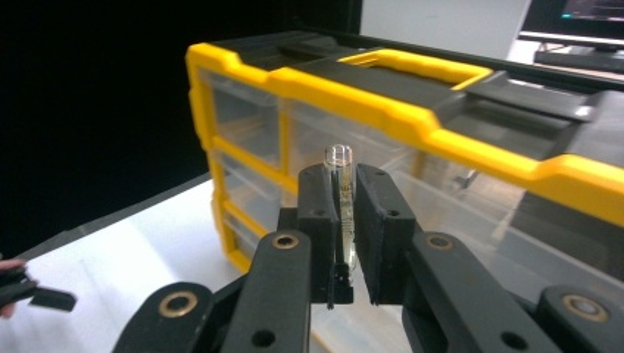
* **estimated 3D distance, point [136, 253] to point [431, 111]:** 0.488 m
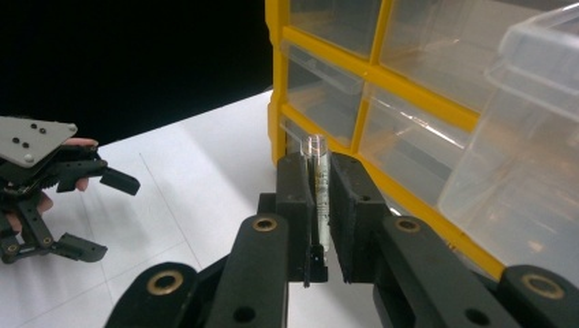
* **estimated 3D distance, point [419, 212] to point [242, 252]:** 0.234 m
